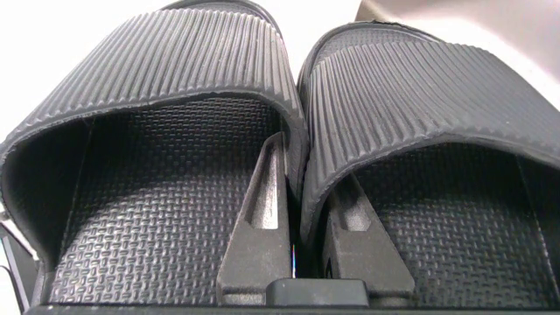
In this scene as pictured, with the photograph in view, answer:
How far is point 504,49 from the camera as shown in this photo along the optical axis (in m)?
0.38

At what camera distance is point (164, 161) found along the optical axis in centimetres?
11.2

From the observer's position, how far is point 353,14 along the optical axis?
36.6cm

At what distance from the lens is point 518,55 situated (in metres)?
0.38

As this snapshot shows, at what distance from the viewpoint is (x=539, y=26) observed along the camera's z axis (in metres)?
0.37

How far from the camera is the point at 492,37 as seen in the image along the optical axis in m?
0.39

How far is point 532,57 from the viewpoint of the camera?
376 millimetres

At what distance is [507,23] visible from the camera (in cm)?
37.9
